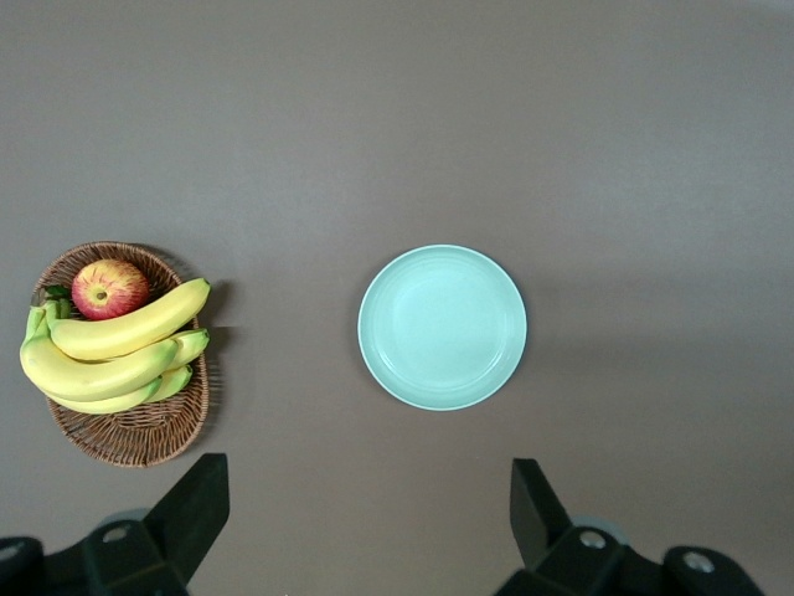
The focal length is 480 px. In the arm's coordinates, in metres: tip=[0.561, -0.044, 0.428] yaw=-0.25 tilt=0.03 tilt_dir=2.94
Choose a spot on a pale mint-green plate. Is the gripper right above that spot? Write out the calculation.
Pale mint-green plate: at (442, 316)
Where the gripper would land: (401, 323)
Offset right in the image ≈ 0.049 m
Offset up in the image ≈ 0.008 m
Image right, in the arm's axes = (cos(yaw), sin(yaw)) = (cos(-0.25), sin(-0.25)) = (0.969, -0.247)
Image up, in the arm's axes = (-sin(yaw), cos(yaw)) = (0.247, 0.969)
Move = offset right · image right + offset up · image up = 0.049 · (0.969, -0.247) + 0.008 · (0.247, 0.969) = (0.049, -0.004) m
Target = tip + move = (0.561, -0.044) + (0.049, -0.004) = (0.610, -0.048) m
Length of the move = √(0.049² + (-0.004)²) = 0.049 m
Lined up (within 0.02 m)? 0.049 ≥ 0.02, so no
